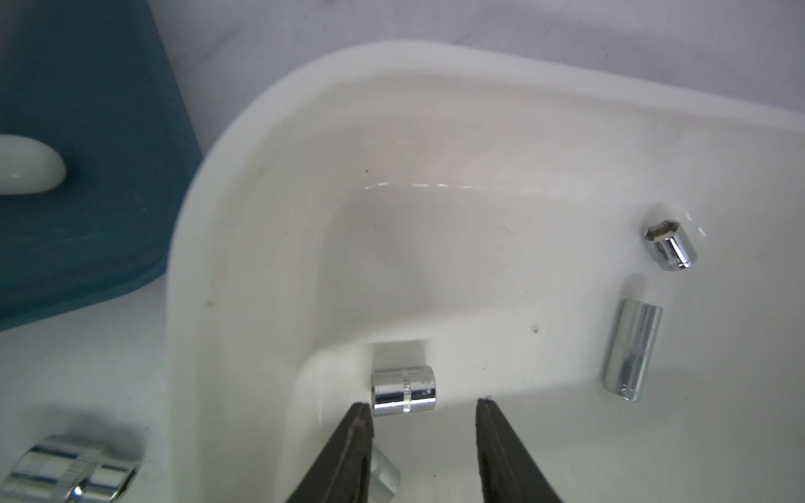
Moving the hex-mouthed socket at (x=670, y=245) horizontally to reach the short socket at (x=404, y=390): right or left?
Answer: left
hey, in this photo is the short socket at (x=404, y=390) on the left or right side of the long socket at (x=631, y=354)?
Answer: left
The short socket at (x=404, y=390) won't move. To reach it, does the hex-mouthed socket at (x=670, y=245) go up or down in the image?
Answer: down
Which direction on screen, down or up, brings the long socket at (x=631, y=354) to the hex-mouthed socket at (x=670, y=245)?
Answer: up
